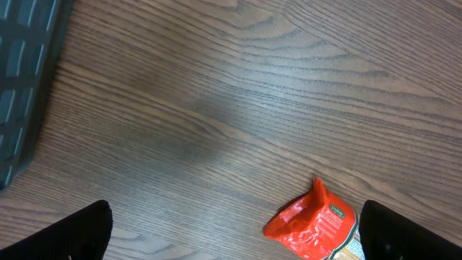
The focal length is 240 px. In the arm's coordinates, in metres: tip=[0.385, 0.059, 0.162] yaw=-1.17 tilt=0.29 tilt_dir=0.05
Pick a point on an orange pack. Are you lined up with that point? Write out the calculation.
Orange pack: pixel (313, 227)
Going straight down, the gripper lands at: (216, 132)
Error right in the picture ≈ 0.111 m
Error up in the picture ≈ -0.106 m
Picture right, in the arm's axes = (cos(yaw), sin(yaw)) = (cos(-1.17), sin(-1.17)) = (0.390, -0.921)
Picture up, in the arm's axes = (-sin(yaw), cos(yaw)) = (0.921, 0.390)
Move = error right · picture right + error up · picture up = 0.111 · (0.390, -0.921) + (-0.106) · (0.921, 0.390) = (-0.054, -0.144) m
Goal = tip + move = (0.385, 0.059) + (-0.054, -0.144) = (0.331, -0.085) m
Length of the move = √((-0.054)² + (-0.144)²) = 0.154 m
Lined up (within 0.02 m)? 0.154 ≥ 0.02, so no
